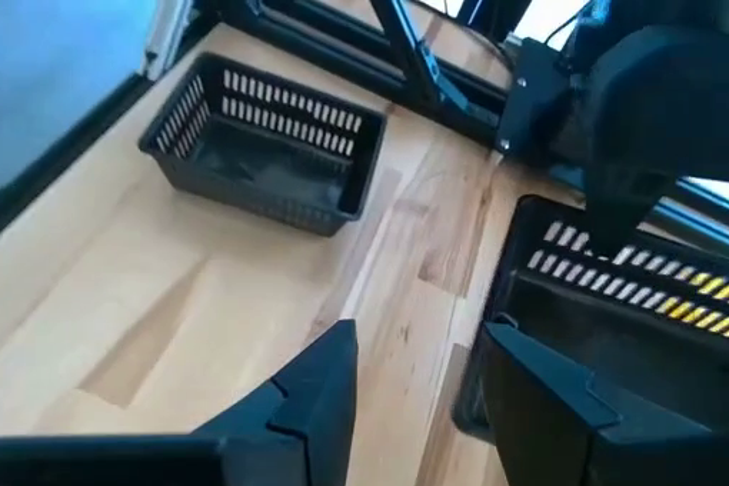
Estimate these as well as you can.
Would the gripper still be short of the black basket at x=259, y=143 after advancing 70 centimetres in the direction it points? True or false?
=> false
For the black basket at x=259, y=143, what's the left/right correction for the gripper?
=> 11.0 centimetres left
